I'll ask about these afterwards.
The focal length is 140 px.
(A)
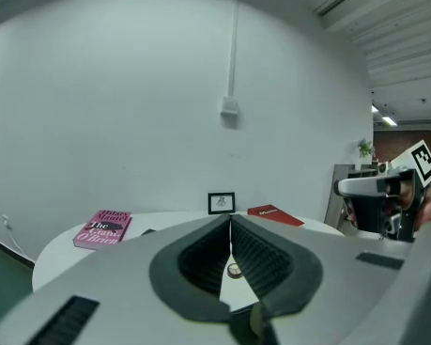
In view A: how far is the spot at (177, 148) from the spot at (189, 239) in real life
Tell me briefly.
Somewhere around 0.666 m.
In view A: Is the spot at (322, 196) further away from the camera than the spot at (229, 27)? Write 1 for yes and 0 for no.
1
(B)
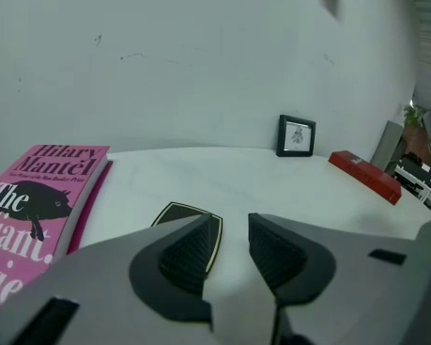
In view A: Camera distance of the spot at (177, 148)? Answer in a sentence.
That's 0.701 m.
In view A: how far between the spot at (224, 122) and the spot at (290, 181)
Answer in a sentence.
That's roughly 0.609 m.
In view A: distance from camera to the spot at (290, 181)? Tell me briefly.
Somewhere near 0.903 m.
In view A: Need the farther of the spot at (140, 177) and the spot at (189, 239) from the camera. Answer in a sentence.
It would be the spot at (140, 177).
